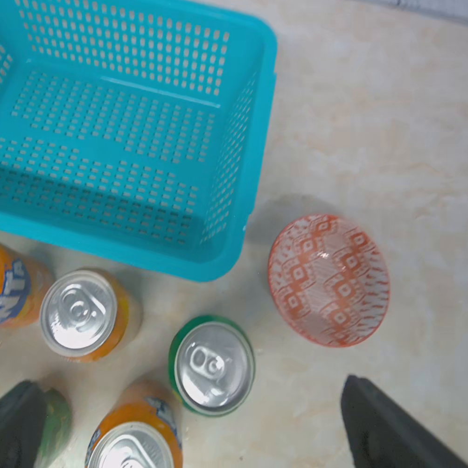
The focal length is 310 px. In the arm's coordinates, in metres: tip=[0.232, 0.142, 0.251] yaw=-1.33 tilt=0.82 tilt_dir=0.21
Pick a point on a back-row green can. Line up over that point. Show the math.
Back-row green can: at (211, 366)
Spot straight below the gripper: (190, 353)
Offset right in the image ≈ 0.015 m
Offset up in the image ≈ -0.008 m
Image right, in the arm's axes = (cos(yaw), sin(yaw)) = (cos(-1.33), sin(-1.33)) = (0.238, -0.971)
Image up, in the arm's axes = (-sin(yaw), cos(yaw)) = (0.971, 0.238)
Move = offset right * image right + offset up * image up = 0.015 * (0.238, -0.971) + (-0.008) * (0.971, 0.238) = (-0.004, -0.016) m
Goal = tip + move = (0.232, 0.142) + (-0.004, -0.016) = (0.228, 0.126) m
Distance to move = sqrt((-0.004)^2 + (-0.016)^2) = 0.016 m
Lined up before moving (within 0.02 m)? 0.016 < 0.02, so yes
